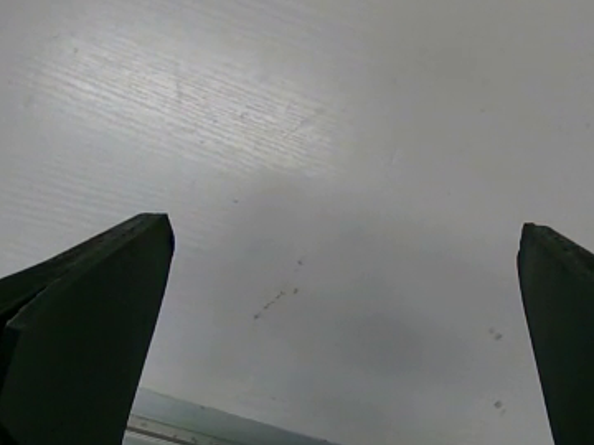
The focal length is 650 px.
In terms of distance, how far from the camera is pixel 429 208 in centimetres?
35.6

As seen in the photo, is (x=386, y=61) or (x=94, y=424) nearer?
(x=94, y=424)

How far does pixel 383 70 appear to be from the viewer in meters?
0.349

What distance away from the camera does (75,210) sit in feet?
1.148

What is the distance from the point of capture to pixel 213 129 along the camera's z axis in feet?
1.145

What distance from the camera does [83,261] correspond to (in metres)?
0.117

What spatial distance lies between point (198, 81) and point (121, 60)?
1.63 inches

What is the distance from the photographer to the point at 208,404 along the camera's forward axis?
360 mm

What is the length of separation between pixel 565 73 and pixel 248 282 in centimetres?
21.4

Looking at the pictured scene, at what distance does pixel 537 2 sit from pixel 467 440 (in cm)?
25.2

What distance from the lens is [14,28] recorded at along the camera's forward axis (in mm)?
342

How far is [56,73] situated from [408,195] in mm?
196

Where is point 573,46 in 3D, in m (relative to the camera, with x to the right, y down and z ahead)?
(0.159, -0.101, 0.352)

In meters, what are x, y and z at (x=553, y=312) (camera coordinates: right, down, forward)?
(0.048, 0.017, 0.118)

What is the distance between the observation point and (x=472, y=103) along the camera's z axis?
1.156 feet

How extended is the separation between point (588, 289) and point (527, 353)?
0.286 m

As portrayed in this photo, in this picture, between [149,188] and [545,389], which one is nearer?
[545,389]

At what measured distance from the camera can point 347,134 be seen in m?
0.352

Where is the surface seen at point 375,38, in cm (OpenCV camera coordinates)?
(4.3, -10.1, 34.8)

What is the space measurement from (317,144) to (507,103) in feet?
0.361
